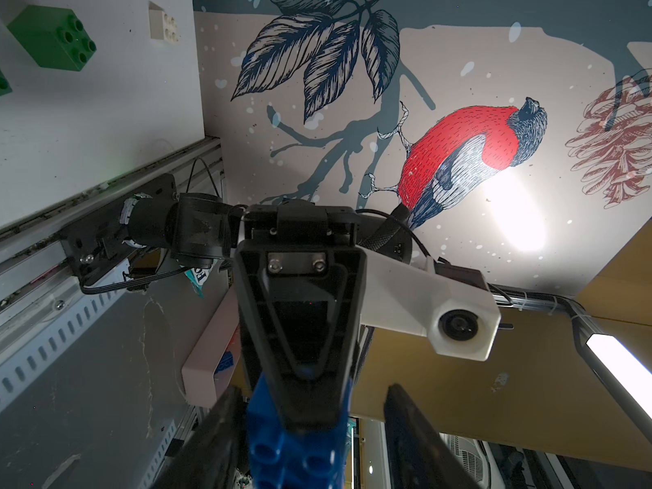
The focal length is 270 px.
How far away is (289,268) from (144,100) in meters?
0.384

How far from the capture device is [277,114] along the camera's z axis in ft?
1.893

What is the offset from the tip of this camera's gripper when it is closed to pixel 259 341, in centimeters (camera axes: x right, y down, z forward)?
(-1.9, -1.6, 0.2)

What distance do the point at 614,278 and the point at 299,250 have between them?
3.046 ft

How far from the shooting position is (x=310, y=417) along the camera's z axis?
80mm

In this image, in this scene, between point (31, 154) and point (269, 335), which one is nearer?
point (269, 335)

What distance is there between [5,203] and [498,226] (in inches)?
31.27

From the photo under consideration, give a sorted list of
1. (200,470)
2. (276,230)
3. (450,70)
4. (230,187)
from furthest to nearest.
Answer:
(230,187) → (450,70) → (276,230) → (200,470)

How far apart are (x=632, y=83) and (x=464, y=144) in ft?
0.840

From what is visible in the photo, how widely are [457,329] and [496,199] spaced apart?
0.558 metres

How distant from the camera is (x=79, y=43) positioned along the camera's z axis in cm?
22.5

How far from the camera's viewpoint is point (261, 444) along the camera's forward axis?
0.279 feet

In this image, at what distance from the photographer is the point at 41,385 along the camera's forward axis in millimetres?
270

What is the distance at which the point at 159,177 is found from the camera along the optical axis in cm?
40.7

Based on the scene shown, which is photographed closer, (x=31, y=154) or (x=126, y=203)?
(x=31, y=154)

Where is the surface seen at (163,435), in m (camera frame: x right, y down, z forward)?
(-0.319, 0.349, 0.528)

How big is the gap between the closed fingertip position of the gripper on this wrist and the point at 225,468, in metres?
0.032

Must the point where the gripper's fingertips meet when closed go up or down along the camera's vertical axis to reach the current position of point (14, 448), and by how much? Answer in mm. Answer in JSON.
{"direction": "down", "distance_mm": 134}

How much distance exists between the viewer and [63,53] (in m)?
0.217

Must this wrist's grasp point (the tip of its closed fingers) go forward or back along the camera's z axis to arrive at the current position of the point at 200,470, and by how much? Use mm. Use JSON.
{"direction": "back", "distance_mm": 34}

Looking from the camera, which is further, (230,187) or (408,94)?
(230,187)

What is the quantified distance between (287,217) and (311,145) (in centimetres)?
49.3

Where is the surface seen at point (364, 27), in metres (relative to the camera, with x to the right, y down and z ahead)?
(0.066, -0.361, 0.484)

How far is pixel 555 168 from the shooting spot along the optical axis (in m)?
0.565

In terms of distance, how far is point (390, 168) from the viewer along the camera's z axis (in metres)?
0.605

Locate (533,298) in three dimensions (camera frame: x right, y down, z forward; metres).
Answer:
(0.523, 0.127, 0.724)

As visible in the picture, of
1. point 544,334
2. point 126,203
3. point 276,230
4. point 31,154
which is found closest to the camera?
point 276,230
